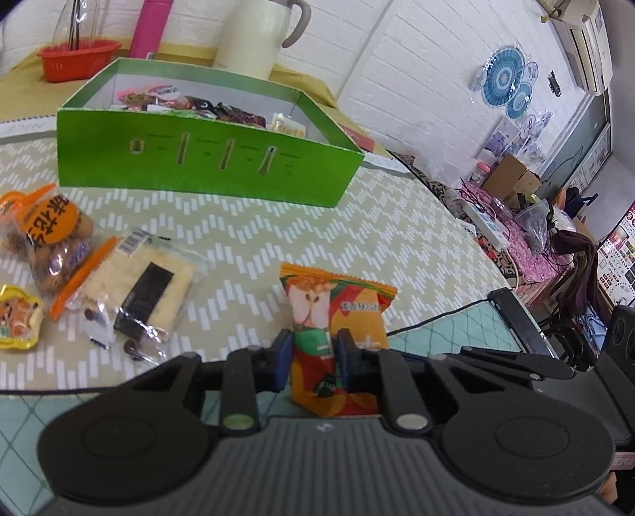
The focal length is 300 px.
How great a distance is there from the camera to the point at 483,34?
27.66 inches

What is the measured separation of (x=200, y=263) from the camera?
0.179 m

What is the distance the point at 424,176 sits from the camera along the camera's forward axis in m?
0.867

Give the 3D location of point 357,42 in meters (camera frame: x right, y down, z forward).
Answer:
(0.082, -0.596, 0.632)

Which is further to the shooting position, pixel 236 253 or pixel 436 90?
pixel 436 90

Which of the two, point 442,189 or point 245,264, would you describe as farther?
point 442,189

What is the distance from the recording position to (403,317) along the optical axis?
0.785 feet

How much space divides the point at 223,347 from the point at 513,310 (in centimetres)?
35.7

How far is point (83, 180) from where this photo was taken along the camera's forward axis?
0.170 m

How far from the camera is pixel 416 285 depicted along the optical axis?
28.0 centimetres

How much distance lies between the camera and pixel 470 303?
307mm

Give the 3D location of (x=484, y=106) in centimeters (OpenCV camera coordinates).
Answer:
(66.9, -66.8, 100.1)

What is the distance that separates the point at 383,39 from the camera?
642mm

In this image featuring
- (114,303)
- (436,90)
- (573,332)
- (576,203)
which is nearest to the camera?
(114,303)

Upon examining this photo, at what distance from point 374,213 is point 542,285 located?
1.059m

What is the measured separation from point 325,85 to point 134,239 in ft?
2.378

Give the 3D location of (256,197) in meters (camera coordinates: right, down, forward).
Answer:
(-0.065, -0.060, 0.261)

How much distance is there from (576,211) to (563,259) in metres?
1.257

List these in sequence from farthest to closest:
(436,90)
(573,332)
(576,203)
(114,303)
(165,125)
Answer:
(576,203) > (573,332) > (436,90) > (165,125) > (114,303)

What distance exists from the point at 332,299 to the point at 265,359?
64mm

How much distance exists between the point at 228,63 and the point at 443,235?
0.517m

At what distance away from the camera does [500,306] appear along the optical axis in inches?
12.91

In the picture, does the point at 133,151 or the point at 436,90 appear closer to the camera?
the point at 133,151
